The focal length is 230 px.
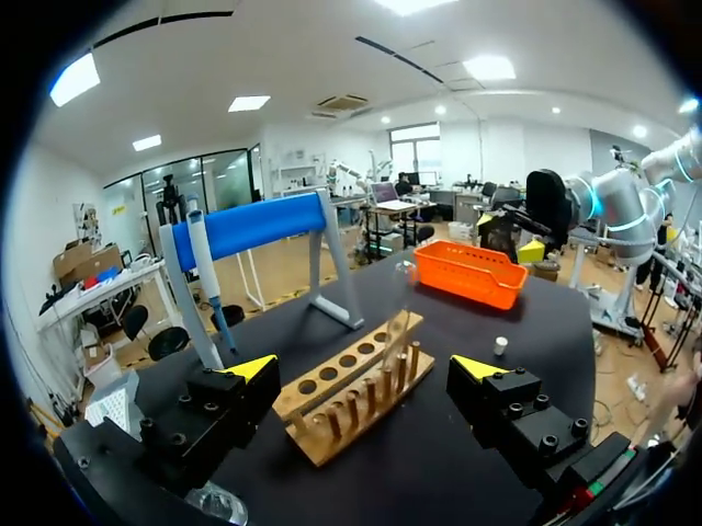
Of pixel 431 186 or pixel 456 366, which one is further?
pixel 431 186

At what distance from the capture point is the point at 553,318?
0.405 m

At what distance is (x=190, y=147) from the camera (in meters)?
3.707

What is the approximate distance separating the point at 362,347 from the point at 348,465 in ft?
0.513

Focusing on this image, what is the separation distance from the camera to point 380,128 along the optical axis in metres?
5.463

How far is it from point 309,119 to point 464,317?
5.462 metres

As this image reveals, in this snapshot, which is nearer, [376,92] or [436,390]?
[436,390]

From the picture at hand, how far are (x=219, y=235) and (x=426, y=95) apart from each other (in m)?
4.346

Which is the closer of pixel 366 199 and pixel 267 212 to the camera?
pixel 267 212

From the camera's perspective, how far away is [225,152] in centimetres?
445.4

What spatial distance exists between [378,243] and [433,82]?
8.906ft

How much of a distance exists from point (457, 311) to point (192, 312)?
1.650 ft

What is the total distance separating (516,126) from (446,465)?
5.438 meters

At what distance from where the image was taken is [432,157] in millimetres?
5171

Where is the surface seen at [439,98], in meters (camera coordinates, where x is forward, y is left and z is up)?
(2.946, -1.293, 2.990)

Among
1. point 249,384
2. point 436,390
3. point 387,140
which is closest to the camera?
point 249,384

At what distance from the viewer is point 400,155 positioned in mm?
5787

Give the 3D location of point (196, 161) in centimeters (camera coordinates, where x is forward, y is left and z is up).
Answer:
(401.6, 395.0, 269.6)

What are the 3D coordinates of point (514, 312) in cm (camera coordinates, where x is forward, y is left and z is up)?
(45.1, -35.1, -8.8)

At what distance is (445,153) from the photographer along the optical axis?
481.1 cm

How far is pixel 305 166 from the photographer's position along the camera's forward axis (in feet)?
14.984

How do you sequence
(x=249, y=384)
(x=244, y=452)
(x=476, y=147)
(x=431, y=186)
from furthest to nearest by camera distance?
(x=431, y=186) → (x=476, y=147) → (x=244, y=452) → (x=249, y=384)

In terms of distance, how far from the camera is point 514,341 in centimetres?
36.9
